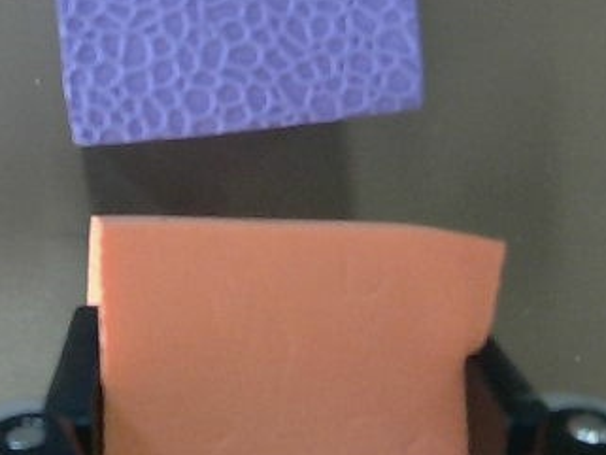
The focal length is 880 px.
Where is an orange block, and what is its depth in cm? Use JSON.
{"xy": [286, 440], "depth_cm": 12.9}
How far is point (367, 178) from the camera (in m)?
0.211
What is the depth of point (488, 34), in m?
0.213
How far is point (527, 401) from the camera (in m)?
0.119
